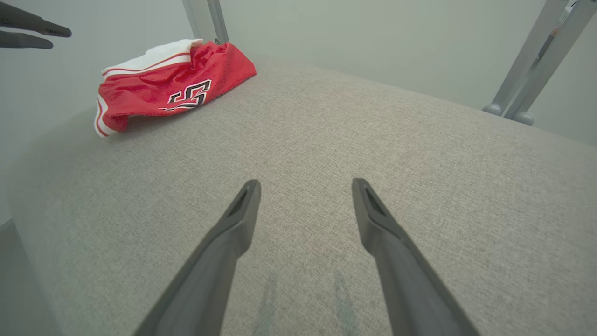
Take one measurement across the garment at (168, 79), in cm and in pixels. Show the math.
True size ≈ 22.8 cm
Opposite edges: (97, 102), (244, 55)
Size in the image = √((244 - 97)² + (102 - 55)²) = 154 px
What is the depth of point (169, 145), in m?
0.289
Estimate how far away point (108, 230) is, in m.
0.221
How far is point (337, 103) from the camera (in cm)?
32.7
